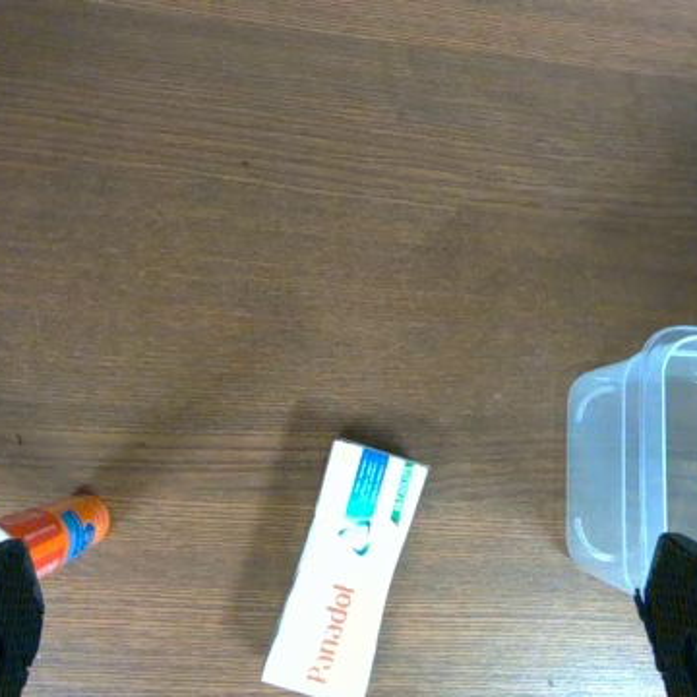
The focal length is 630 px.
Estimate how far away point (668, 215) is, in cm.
39.4
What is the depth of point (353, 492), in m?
0.31
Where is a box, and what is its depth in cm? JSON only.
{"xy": [318, 665], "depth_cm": 29.9}
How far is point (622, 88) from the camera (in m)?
0.40
